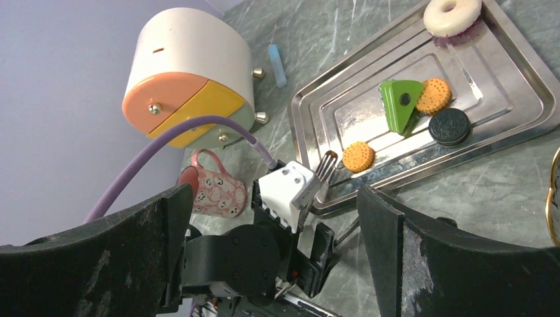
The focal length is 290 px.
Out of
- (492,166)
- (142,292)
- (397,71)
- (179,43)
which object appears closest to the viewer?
(142,292)

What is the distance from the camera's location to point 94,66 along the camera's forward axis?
688 mm

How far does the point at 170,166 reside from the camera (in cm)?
81.9

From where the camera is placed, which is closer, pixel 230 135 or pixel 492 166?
pixel 492 166

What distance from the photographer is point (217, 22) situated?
55.5 cm

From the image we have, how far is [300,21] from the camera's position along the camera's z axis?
2.094ft

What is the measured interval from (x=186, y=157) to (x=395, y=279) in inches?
31.37

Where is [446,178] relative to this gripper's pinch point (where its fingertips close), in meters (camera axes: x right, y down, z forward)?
(0.206, 0.008, 0.204)

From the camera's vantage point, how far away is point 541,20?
333 millimetres

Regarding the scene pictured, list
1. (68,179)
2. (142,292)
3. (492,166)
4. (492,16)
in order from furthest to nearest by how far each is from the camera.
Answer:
(68,179)
(492,16)
(492,166)
(142,292)

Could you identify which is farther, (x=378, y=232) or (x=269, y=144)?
(x=269, y=144)

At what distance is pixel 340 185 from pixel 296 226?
162mm

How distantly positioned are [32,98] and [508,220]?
2.822 feet

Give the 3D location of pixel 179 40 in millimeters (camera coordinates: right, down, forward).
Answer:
(-181, -200, 489)

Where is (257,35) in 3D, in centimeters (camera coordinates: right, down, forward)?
(-7.1, -31.5, 74.3)

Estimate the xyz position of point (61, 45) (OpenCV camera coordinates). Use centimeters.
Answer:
(-50.9, -25.2, 64.3)

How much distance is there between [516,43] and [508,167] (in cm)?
14.9

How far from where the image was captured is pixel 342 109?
0.49 meters

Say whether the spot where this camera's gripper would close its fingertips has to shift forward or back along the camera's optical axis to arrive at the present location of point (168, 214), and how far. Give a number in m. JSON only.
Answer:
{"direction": "back", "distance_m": 0.030}

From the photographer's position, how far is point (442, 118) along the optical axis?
0.36 meters

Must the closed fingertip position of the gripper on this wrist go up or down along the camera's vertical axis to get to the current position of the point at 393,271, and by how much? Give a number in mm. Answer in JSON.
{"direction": "down", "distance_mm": 21}

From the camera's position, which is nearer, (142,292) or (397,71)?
(142,292)

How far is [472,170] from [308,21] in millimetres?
455

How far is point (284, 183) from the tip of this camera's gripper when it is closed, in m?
0.15

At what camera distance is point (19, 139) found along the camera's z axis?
592 mm

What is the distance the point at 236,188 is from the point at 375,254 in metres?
0.48

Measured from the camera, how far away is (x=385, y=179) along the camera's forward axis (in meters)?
0.40
